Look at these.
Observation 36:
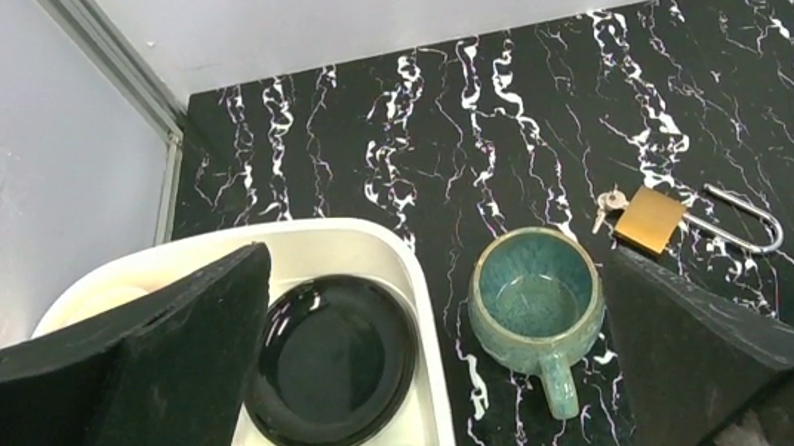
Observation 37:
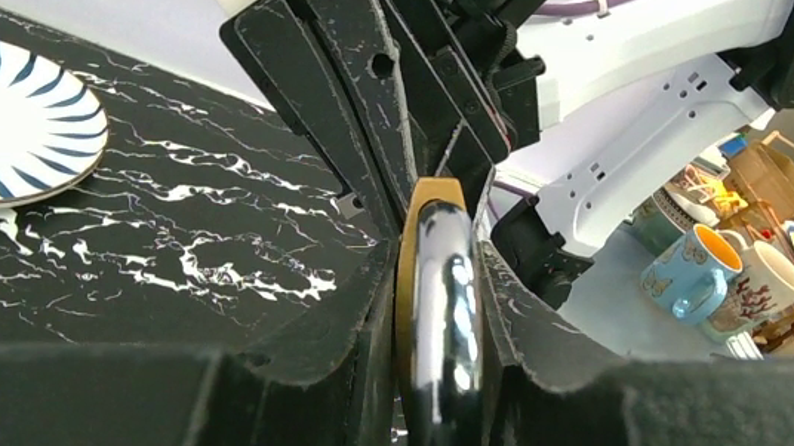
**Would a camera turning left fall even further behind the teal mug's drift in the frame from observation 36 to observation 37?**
yes

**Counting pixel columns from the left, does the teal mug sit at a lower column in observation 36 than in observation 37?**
yes

